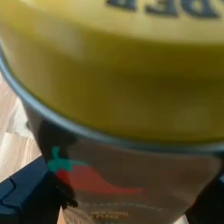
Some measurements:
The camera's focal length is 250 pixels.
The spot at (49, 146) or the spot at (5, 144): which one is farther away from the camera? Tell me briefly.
Probably the spot at (5, 144).

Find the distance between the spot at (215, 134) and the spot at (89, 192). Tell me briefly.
Approximately 33 millimeters.

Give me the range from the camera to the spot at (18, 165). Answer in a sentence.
I'd estimate 270 millimeters.

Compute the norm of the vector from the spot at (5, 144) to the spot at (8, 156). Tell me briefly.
Just about 16 millimeters.

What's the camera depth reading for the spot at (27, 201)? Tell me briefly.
Somewhere near 61 millimeters.

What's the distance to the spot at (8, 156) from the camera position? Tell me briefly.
Maybe 271 millimeters.

